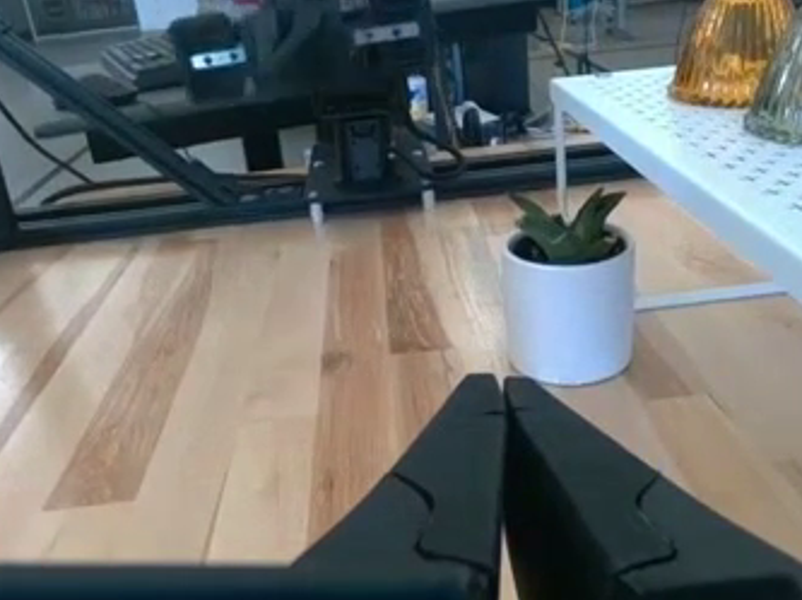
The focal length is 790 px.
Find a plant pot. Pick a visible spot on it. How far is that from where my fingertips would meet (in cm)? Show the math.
Where the fingertips would meet: pixel (502, 408), depth: about 10.9 cm
Plant pot: pixel (567, 302), depth: about 41.8 cm
Forward = object depth - fingertip depth = 41.8 - 10.9 = 30.9 cm
Right of the fingertips: about 6.4 cm
Down from the fingertips: about -0.4 cm
Straight-line distance = sqrt(forward^2 + right^2 + down^2) = sqrt(30.9^2 + 6.4^2 + (-0.4)^2) = 31.6 cm
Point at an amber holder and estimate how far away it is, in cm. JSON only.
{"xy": [733, 37], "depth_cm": 37.1}
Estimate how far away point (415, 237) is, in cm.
67.4
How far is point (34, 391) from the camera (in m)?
0.482
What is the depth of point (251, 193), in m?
0.754
